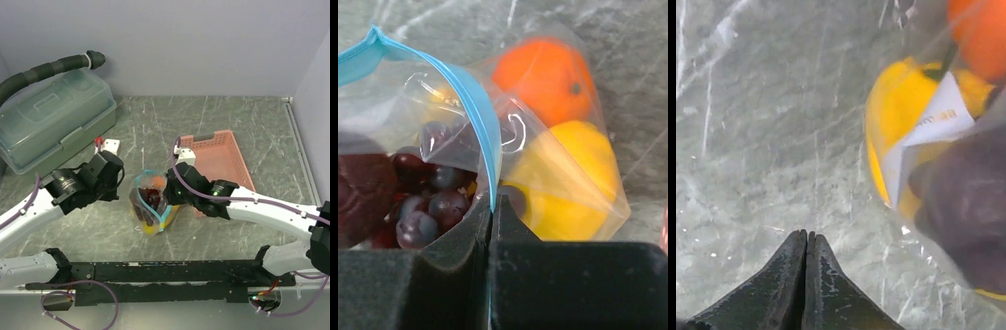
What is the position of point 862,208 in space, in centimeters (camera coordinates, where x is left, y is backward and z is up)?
(-1.4, -32.2, -3.0)

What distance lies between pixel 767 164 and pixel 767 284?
22.0 centimetres

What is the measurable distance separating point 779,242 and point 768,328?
0.817 ft

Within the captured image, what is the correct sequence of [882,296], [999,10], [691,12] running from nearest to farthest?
[999,10], [691,12], [882,296]

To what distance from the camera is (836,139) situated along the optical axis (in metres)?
0.315

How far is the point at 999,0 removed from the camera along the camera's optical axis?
24.3cm

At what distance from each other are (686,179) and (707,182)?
1.4cm

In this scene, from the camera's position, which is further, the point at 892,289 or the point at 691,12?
the point at 892,289

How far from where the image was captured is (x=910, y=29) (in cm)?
31.0

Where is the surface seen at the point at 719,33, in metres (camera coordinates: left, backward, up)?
(0.079, -0.301, 0.084)

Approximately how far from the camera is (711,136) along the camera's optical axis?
308 mm

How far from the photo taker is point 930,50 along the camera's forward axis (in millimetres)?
302

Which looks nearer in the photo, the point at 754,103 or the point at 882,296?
the point at 754,103

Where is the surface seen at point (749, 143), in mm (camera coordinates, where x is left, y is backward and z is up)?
(61, -311, 14)

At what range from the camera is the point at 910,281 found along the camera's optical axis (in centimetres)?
33.1

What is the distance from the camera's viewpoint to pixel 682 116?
30.6cm

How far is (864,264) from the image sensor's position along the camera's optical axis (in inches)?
12.85

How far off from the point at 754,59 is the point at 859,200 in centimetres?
11.6

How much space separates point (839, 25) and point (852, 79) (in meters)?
0.035

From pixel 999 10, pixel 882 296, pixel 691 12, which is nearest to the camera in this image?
pixel 999 10

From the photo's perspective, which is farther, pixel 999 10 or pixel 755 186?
pixel 755 186

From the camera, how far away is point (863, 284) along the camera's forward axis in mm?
328

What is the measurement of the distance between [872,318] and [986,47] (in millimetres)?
202
